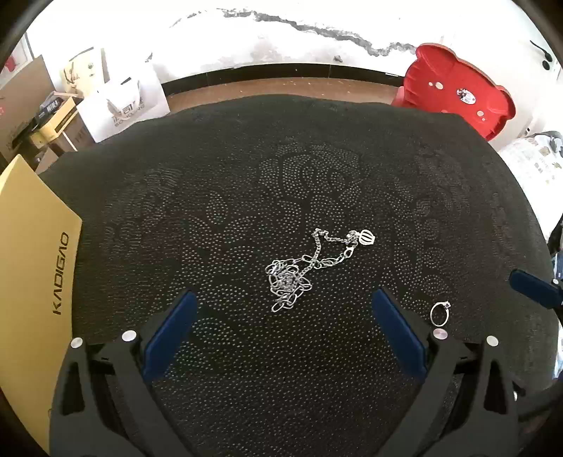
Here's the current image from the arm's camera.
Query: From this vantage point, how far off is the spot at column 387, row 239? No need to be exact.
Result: Looks like 15 cm.
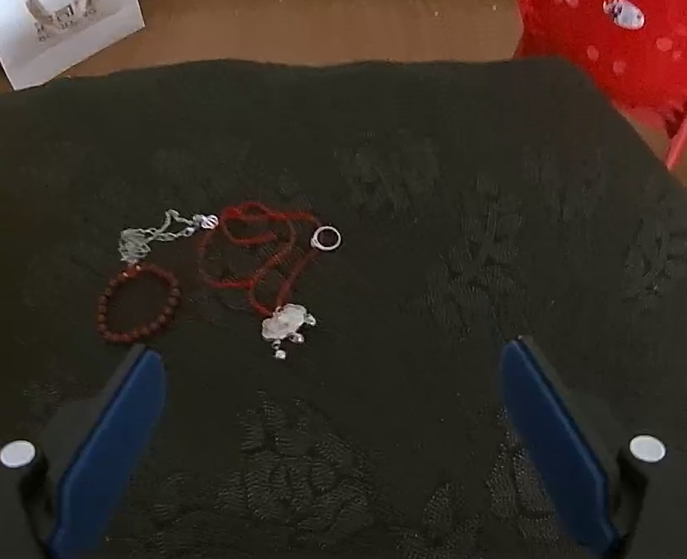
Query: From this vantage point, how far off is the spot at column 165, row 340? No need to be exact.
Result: Looks like 34 cm.
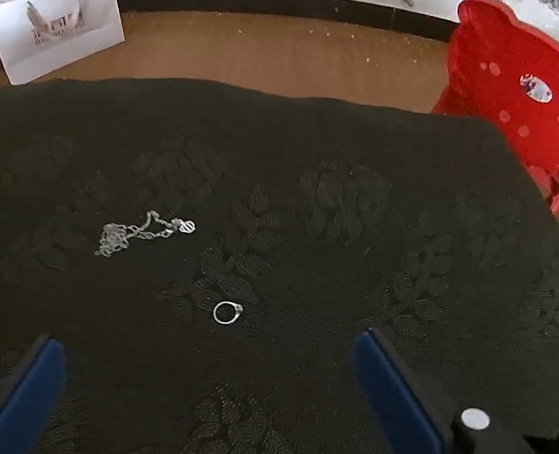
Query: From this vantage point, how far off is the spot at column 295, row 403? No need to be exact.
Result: Looks like 28 cm.
